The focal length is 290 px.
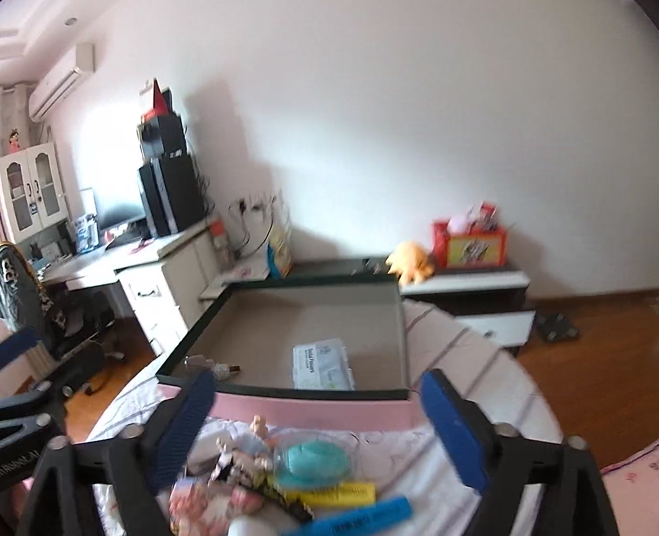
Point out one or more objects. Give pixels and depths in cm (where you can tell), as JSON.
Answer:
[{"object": "doll", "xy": [259, 426], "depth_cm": 23.8}, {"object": "yellow highlighter", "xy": [336, 494], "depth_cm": 18.1}, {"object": "teal round case", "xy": [315, 461], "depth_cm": 19.5}, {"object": "low black-and-white cabinet", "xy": [472, 283], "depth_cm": 108.7}, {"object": "white tissue pack", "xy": [322, 363], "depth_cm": 30.3}, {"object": "pink pillow", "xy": [649, 457]}]

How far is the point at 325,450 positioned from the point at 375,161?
4.237ft

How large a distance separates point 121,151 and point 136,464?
2.023 m

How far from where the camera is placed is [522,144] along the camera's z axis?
3.715 ft

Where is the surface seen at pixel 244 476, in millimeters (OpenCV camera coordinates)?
(-65, 161, 174)

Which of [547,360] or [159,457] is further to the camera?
[547,360]

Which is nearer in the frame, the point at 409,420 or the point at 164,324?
the point at 409,420

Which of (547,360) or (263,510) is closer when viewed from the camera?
(263,510)

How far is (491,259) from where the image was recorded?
1177mm

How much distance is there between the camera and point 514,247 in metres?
1.347

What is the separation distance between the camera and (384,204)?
136.9 centimetres

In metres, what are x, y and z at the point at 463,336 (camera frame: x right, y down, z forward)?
(0.181, 0.089, 0.351)

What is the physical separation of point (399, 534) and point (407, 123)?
1.413 metres

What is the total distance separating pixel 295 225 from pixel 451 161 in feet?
2.796

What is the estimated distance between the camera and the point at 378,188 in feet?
4.410

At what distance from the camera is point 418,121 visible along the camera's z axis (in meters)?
1.191

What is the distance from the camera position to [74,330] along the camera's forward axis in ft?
3.913

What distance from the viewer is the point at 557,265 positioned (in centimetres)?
133.2
